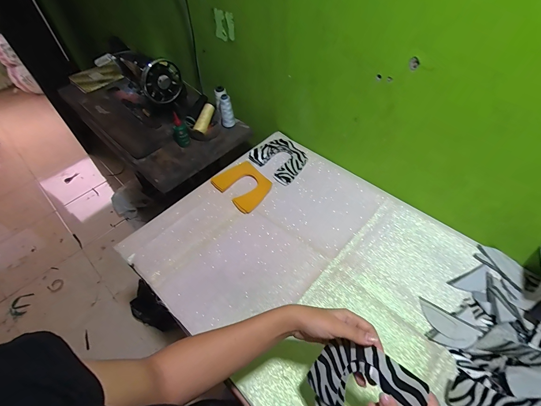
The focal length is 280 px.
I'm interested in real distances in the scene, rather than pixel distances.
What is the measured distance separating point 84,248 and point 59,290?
250mm

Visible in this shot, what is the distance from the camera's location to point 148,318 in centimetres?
130.1

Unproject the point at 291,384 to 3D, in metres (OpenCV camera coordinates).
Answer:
(0.038, 0.336, 0.523)

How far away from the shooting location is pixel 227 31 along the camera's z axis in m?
0.887

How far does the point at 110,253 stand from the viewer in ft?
5.184

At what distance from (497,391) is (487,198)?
37.0cm

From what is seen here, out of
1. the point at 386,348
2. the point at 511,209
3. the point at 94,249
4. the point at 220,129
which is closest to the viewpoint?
the point at 386,348

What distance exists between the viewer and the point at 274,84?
87.4 cm

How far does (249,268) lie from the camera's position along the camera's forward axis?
2.224 ft

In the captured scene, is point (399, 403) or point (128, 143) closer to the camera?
point (399, 403)

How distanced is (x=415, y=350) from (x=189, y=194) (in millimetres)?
652

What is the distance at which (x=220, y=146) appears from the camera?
0.973 m

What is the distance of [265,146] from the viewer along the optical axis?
89.3cm

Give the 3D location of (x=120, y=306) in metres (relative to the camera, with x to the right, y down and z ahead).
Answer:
(-0.744, 0.514, 1.363)

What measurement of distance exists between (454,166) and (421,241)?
0.620ft

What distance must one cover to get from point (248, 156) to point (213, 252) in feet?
1.075

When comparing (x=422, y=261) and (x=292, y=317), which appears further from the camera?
(x=422, y=261)

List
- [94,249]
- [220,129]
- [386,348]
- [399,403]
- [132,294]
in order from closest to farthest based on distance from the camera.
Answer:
[399,403]
[386,348]
[220,129]
[132,294]
[94,249]

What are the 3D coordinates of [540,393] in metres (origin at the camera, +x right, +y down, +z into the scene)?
(0.409, 0.290, 0.445)

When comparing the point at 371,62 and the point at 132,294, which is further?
the point at 132,294

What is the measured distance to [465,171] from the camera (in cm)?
64.0

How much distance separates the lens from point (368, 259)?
2.209ft

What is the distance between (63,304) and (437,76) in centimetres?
179.6
